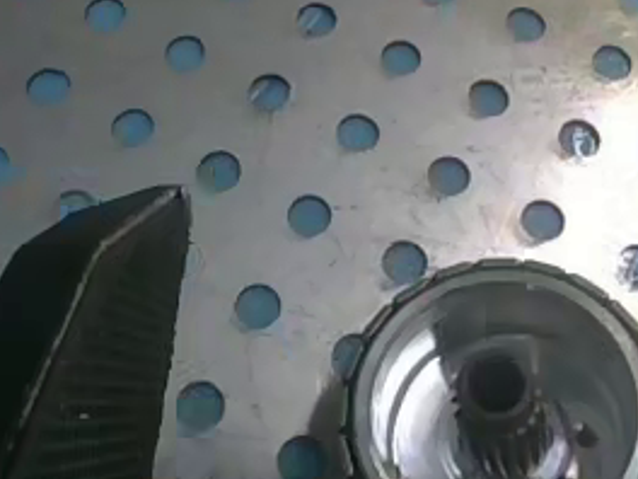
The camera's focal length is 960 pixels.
Query: In terms of depth, which comes first from the camera: the point at (160, 18) or the point at (351, 410)?
Result: point at (351, 410)
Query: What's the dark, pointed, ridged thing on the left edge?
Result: It looks like one of the gripper's fingers.
Query: Estimate the camera's range to the point at (619, 383). I need it in inches. Leave out the unit.
Result: 4.4
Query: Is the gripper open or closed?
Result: Can't tell, only one finger is clearly visible.
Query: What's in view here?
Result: A dark pointed gripper finger, a shiny round metal part with a hollow center, and a metal sheet full of round holes.
Query: Which object lies further away from the lens, the point seen at (506, 458) or the point at (385, 56)?
Result: point at (385, 56)
